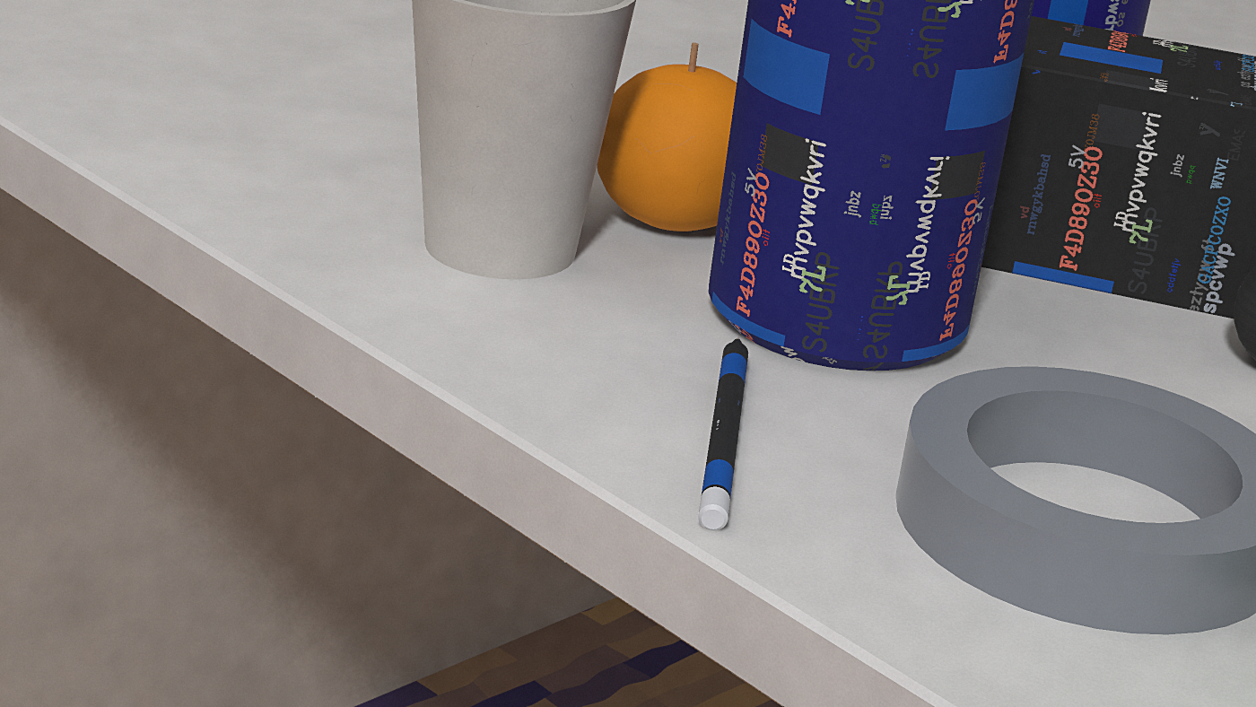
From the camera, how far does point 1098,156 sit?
71.9 cm

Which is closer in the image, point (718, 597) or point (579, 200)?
point (718, 597)

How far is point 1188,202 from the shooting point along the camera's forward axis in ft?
2.352

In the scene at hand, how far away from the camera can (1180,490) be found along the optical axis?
23.47 inches

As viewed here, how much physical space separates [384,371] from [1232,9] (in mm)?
687

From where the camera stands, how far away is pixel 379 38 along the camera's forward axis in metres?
0.918

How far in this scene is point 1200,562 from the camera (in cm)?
52.2

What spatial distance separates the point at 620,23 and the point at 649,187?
0.075 metres

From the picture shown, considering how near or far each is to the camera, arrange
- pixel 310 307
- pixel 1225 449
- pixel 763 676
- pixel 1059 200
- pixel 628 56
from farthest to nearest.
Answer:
pixel 628 56 > pixel 1059 200 > pixel 310 307 > pixel 1225 449 > pixel 763 676

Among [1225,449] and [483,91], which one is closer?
[1225,449]

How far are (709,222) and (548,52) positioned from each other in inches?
4.36

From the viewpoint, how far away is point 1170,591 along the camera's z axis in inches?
20.63

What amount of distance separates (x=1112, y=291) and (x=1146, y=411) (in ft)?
0.481

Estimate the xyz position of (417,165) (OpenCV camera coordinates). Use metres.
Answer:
(-0.080, -0.071, 0.778)

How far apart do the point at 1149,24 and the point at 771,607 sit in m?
0.659

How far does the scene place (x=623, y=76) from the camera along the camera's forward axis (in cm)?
90.6

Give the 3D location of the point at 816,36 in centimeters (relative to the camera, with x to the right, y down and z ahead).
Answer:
(5.6, -9.5, 61.0)

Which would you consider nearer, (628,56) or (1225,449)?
(1225,449)

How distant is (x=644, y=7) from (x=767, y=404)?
1.409 feet

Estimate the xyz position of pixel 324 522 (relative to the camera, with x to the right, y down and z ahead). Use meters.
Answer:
(-0.209, 0.117, 1.410)

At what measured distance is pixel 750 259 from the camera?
0.650m

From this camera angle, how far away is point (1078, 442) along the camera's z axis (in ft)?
1.996

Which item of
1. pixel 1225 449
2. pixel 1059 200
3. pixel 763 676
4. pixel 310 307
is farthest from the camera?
pixel 1059 200
